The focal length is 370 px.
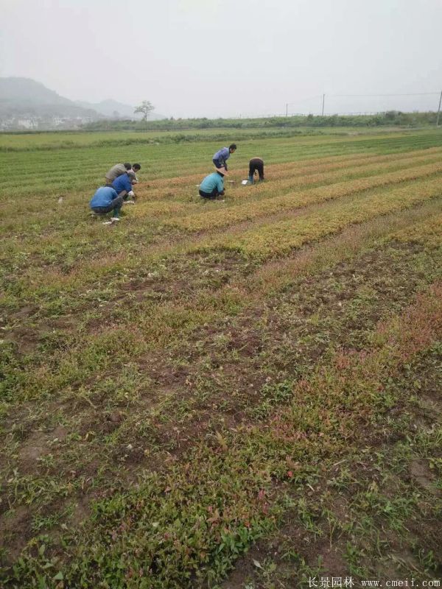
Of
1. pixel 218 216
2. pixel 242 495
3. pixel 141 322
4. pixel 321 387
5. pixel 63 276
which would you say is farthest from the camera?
pixel 218 216

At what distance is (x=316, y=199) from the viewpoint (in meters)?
13.9

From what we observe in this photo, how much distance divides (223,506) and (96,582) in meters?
1.09

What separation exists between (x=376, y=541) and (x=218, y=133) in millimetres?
59550

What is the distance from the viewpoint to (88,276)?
766cm

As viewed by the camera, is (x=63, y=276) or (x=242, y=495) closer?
(x=242, y=495)

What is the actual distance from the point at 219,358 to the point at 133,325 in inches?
63.6

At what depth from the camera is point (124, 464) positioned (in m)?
3.66

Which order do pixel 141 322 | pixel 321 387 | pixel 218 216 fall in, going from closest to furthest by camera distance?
pixel 321 387
pixel 141 322
pixel 218 216

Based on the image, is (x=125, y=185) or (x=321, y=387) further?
(x=125, y=185)

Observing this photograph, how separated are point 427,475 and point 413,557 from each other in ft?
2.78

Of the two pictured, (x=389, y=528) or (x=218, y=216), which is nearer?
(x=389, y=528)

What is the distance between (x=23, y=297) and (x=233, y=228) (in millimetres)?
5964

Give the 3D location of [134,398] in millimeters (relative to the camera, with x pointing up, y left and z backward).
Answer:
(-1225, 1017, -4391)

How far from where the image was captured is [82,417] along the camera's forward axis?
4.18m

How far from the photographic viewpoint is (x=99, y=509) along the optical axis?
3.22 m

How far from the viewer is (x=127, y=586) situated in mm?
2705

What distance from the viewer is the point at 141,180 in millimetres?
18594

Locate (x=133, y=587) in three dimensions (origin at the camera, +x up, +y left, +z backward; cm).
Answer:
(-212, 63, -270)

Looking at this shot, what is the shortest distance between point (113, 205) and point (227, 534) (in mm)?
10641

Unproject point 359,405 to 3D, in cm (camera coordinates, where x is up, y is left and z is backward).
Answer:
(-126, -157, -425)

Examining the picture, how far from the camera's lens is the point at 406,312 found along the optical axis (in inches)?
244

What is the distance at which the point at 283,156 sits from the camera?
27562 mm
